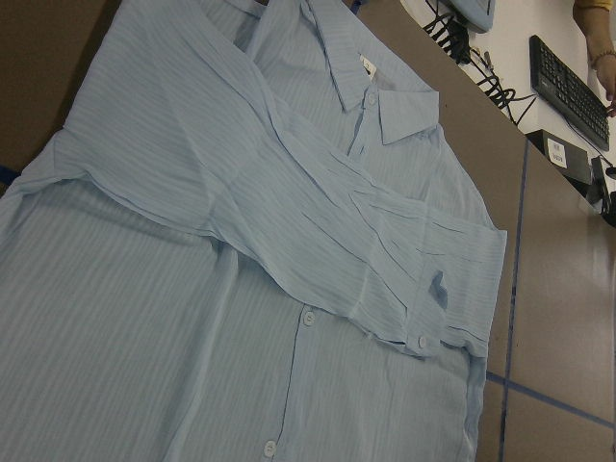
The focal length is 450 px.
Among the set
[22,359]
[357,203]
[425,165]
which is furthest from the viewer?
[425,165]

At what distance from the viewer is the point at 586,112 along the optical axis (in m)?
1.206

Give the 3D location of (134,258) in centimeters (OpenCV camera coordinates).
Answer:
(-12.4, 1.8, 31.9)

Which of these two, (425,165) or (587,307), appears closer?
(425,165)

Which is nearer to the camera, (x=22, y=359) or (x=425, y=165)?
(x=22, y=359)

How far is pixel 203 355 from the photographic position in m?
0.335

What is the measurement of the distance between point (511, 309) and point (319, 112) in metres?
0.412

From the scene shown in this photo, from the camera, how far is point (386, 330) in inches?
18.25

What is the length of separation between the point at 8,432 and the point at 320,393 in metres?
0.240

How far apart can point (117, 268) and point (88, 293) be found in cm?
2.5

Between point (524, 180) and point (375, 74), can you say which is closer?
point (375, 74)

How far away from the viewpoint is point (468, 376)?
1.805ft

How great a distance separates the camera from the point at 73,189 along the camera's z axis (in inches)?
11.80

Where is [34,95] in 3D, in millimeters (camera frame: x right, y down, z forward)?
(-181, -91, 294)

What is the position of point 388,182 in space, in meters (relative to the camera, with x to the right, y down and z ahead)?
(0.091, -0.058, 0.508)

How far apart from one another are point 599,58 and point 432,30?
84.3 cm

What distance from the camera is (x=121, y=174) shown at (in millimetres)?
313

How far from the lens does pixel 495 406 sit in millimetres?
585

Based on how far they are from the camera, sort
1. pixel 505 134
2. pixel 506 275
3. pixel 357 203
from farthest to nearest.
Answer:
pixel 505 134 > pixel 506 275 > pixel 357 203

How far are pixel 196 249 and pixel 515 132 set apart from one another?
1.955 feet

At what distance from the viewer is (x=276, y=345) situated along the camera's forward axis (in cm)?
38.4

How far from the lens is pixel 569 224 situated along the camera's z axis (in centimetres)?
81.9

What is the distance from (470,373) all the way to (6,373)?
0.484m
